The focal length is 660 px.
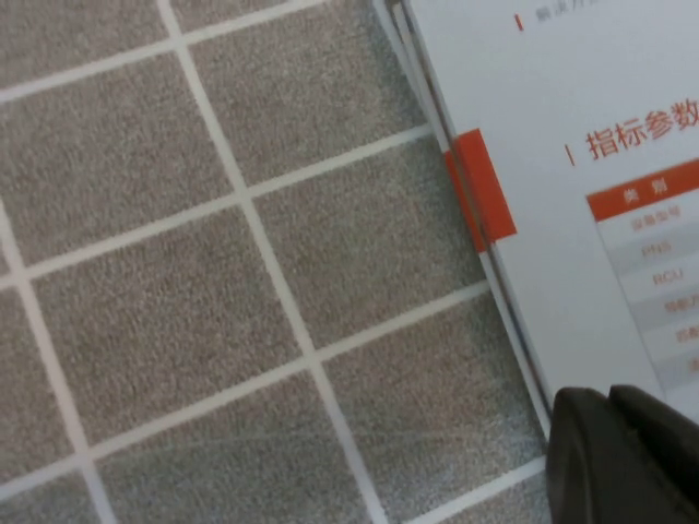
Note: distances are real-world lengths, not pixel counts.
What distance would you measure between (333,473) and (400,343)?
35mm

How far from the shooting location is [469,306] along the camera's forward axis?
170 mm

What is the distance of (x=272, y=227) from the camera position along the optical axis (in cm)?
17.0

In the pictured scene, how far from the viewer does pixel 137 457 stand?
0.15m

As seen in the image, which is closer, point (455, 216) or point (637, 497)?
point (637, 497)

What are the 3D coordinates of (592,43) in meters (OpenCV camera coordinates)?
(0.066, -0.061, 0.178)

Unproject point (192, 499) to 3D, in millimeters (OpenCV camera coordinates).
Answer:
(-35, 52, 152)

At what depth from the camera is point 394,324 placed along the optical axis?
16.7cm

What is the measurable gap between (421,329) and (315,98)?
69 mm

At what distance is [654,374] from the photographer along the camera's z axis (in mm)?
166

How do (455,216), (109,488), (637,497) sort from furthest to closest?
(455,216) > (109,488) > (637,497)

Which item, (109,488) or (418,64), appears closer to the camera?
(109,488)

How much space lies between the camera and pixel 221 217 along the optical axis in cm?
17.0

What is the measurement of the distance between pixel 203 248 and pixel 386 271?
47 mm

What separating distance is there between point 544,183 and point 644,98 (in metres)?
0.04

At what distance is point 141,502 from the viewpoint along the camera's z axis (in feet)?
0.50

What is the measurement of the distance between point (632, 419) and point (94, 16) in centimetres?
16.5

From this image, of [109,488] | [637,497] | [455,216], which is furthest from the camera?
[455,216]

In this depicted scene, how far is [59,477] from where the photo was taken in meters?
0.15

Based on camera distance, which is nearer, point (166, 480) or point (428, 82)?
point (166, 480)

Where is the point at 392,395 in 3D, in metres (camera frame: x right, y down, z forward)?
(0.011, 0.031, 0.162)

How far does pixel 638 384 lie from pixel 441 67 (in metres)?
0.10

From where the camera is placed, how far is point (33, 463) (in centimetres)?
15.1
